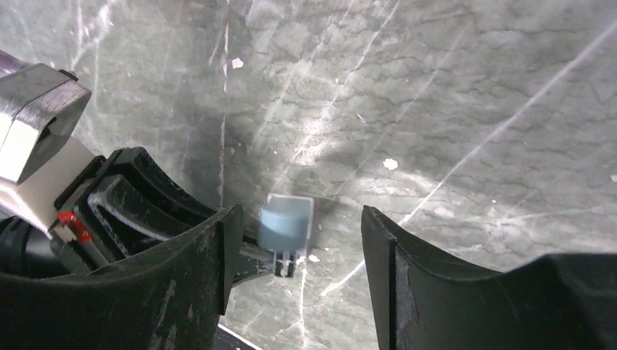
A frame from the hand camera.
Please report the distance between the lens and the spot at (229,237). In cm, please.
12.7 cm
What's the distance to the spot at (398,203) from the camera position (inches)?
7.3 in
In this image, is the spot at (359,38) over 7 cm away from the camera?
Yes
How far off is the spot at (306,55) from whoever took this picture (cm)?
17.5 cm
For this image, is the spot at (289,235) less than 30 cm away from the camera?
Yes
